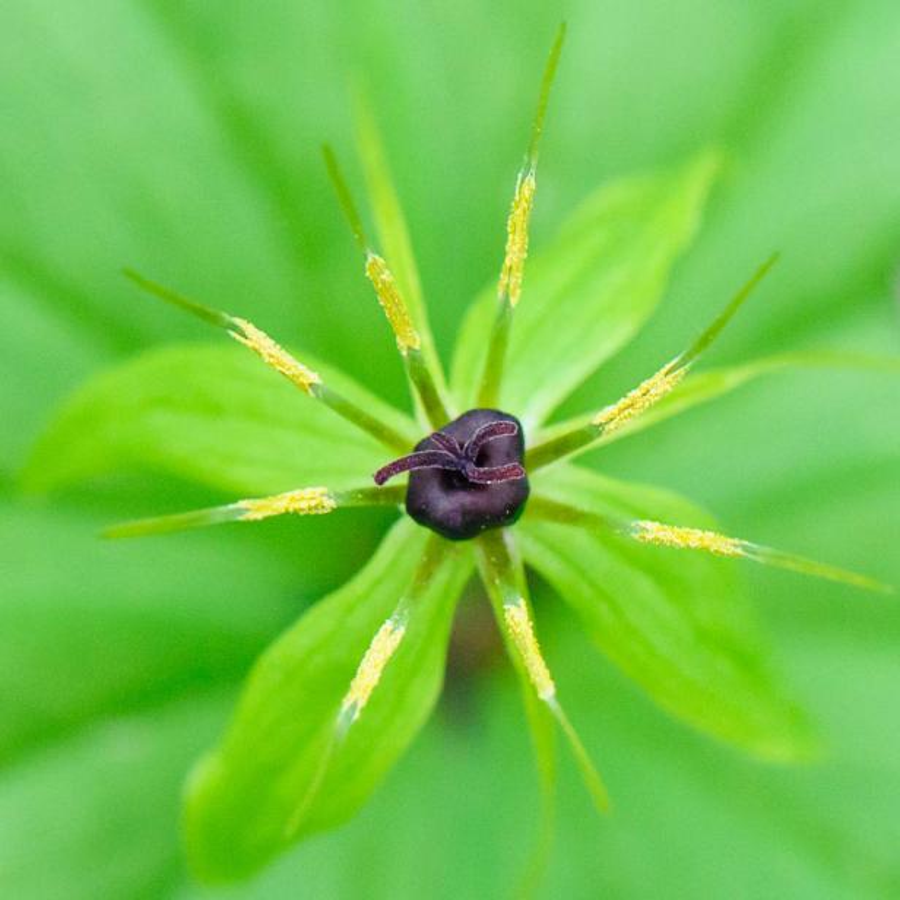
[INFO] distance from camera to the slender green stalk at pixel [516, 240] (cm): 12.7
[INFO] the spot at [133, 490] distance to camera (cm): 17.5
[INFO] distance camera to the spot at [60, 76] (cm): 16.8
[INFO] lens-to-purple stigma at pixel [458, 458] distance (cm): 12.3
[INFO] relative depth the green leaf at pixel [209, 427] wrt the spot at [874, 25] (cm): -3.7
